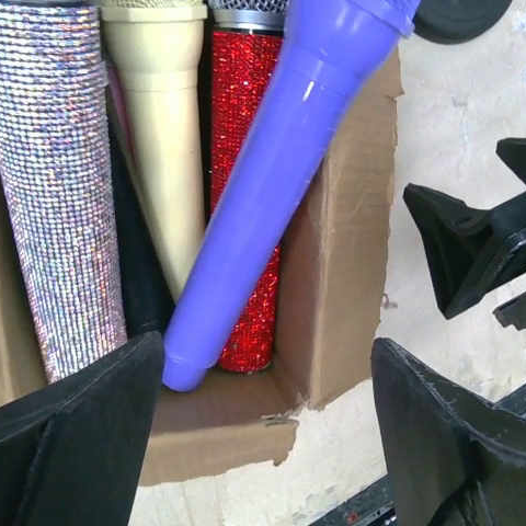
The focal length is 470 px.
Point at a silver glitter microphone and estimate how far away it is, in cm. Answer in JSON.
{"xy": [33, 37], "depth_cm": 16.2}
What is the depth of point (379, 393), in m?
0.130
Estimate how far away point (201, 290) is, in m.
0.225
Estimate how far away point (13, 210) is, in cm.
18.8
